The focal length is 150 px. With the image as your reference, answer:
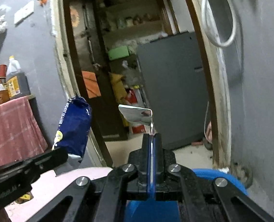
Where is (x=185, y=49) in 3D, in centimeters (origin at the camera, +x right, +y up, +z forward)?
(33.2, 42.4, 92.6)

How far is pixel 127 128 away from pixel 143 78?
33.05 inches

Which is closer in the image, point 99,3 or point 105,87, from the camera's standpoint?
point 105,87

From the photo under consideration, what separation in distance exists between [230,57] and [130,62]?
1.15 metres

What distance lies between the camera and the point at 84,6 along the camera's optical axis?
122.0cm

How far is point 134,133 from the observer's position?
1657 millimetres

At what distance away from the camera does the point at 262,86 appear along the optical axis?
0.43 metres

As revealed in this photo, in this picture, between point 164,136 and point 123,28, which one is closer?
point 164,136

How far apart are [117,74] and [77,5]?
0.93m

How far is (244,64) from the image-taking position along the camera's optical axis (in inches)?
20.54

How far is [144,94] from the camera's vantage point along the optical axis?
1563mm

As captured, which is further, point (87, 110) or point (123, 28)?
point (123, 28)

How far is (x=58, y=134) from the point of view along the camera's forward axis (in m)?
0.16

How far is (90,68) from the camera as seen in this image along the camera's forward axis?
1.41 metres

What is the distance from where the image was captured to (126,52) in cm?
165.3

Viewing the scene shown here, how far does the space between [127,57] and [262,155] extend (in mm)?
1572

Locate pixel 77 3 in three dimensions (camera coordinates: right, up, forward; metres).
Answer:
(-0.691, 1.146, 1.201)
